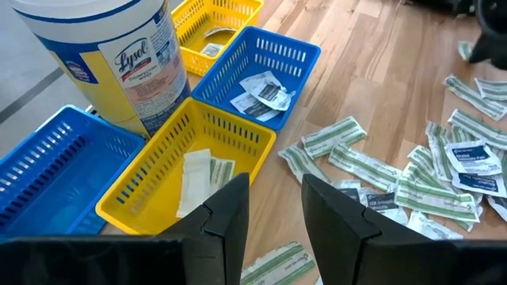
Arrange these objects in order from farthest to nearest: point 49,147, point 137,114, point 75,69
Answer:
1. point 49,147
2. point 137,114
3. point 75,69

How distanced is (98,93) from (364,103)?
0.330 meters

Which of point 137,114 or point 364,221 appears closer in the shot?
point 364,221

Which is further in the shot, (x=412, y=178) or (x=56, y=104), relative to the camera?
(x=56, y=104)

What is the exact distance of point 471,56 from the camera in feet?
1.250

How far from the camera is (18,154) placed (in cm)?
25.9

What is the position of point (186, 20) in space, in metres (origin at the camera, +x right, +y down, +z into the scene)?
(-0.111, -0.200, 0.407)

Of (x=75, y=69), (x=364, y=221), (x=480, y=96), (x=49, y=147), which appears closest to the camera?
(x=364, y=221)

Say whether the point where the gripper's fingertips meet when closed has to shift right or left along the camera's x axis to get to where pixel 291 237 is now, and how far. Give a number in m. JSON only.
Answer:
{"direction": "right", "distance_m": 0.029}

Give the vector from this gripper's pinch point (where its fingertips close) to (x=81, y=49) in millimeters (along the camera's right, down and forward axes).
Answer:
(-138, -90, 77)

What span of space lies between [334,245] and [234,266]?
3.0 cm

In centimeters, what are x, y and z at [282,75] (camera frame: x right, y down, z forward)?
(4.1, -10.5, 38.7)

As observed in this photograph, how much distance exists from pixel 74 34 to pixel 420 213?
362mm

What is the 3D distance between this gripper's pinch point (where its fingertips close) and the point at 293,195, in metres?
0.192

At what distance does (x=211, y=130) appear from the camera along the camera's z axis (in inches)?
12.45

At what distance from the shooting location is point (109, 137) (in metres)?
0.295

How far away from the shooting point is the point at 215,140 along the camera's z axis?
32.5 centimetres

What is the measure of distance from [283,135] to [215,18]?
262 mm

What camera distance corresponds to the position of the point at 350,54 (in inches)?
16.70

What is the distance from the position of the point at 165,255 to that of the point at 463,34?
60.4 centimetres

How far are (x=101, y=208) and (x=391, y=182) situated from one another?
0.308 meters

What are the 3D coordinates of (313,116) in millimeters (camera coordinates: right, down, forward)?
(80, -39, 355)

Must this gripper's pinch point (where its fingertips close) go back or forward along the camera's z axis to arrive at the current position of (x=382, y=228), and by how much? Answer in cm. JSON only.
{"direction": "back", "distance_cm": 4.8}

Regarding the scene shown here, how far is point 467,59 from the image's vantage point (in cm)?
41.6

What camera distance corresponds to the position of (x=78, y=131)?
304mm

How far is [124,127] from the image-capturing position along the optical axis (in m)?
0.274

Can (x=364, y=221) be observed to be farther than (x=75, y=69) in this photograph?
No
